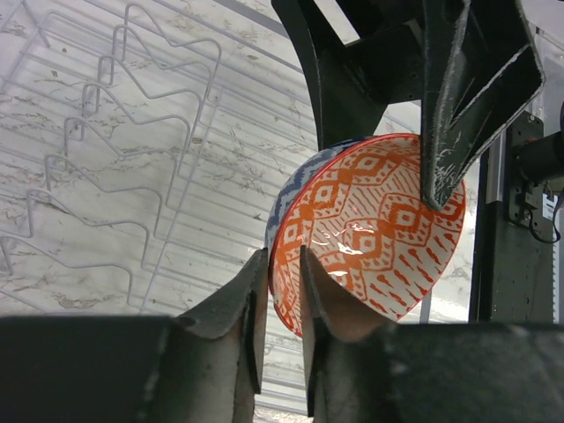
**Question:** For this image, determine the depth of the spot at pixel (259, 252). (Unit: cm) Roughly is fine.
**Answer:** 14 centimetres.

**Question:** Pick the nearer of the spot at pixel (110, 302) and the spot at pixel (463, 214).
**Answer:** The spot at pixel (463, 214).

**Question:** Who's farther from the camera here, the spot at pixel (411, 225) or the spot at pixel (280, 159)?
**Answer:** The spot at pixel (280, 159).

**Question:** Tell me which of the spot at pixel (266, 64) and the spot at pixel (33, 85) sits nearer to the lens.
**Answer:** The spot at pixel (33, 85).

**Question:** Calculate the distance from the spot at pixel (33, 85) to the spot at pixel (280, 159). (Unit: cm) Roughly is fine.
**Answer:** 25 centimetres.

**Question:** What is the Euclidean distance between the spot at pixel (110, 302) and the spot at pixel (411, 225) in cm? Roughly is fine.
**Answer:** 26 centimetres.

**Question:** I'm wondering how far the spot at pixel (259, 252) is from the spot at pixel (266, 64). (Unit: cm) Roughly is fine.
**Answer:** 33 centimetres.

